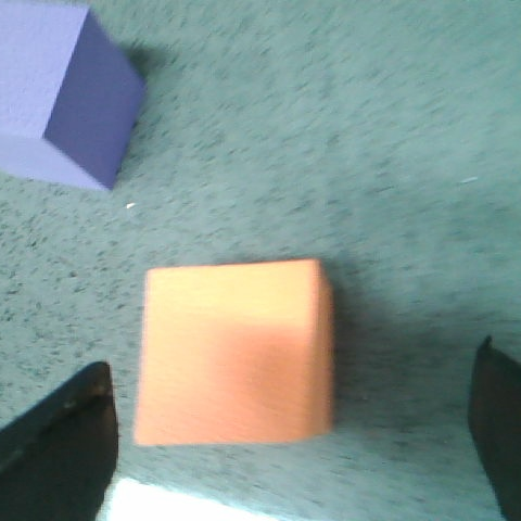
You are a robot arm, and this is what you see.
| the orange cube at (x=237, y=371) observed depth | 17.7 centimetres |
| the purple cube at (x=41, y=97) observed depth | 21.8 centimetres |
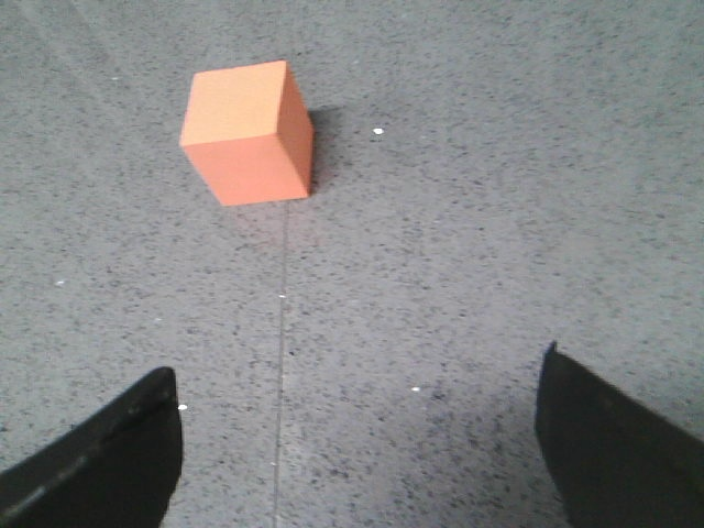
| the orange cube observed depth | 31.5 centimetres |
